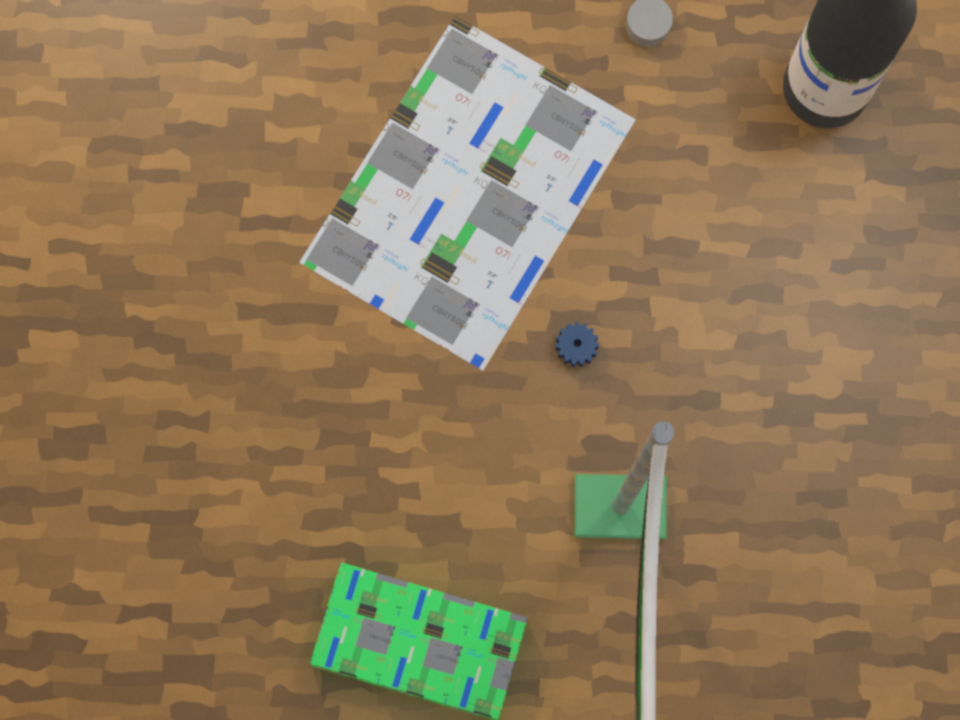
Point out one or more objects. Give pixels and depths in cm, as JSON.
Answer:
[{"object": "cylinder", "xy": [649, 22], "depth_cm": 228.6}]

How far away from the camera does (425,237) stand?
89.10 inches

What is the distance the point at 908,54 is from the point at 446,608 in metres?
0.73

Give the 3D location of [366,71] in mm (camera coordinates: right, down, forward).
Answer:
(-113, -288, 2295)

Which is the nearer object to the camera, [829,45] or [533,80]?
[829,45]

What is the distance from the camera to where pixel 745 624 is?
7.201ft

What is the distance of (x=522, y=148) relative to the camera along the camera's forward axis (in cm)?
228.2

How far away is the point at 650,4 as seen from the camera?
2.29m

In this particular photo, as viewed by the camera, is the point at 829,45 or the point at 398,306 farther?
the point at 398,306

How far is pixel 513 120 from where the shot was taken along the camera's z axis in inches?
90.07

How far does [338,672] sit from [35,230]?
53.1 cm

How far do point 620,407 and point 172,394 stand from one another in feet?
1.43

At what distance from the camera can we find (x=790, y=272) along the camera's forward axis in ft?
7.42

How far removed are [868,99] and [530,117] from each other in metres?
0.33

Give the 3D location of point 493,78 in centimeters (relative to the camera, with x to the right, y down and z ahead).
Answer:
(1.3, -28.1, 229.6)

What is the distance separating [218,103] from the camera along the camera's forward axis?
7.503 ft

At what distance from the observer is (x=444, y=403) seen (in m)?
2.23
